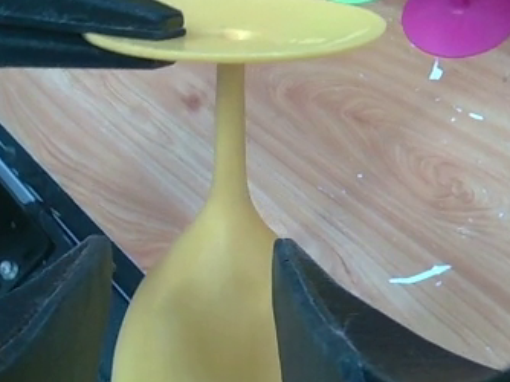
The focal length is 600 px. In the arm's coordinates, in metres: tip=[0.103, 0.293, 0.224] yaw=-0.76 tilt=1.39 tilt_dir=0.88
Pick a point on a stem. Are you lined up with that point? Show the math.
Stem: at (231, 187)
Where the gripper would land if it went straight down: (211, 273)
Gap right in the picture ≈ 0.009 m
Gap up in the picture ≈ 0.021 m
Picture right, in the arm's axes = (cos(yaw), sin(yaw)) = (cos(-0.76), sin(-0.76)) = (0.725, -0.689)
Picture up, in the arm's axes = (-sin(yaw), cos(yaw)) = (0.689, 0.725)
Move = gap right × picture right + gap up × picture up = 0.009 × (0.725, -0.689) + 0.021 × (0.689, 0.725) = (0.021, 0.009) m
New position = tip + move = (0.103, 0.293) + (0.021, 0.009) = (0.124, 0.302) m
Distance to move = √(0.021² + 0.009²) = 0.023 m
Lined up (within 0.02 m)? 0.023 ≥ 0.02, so no
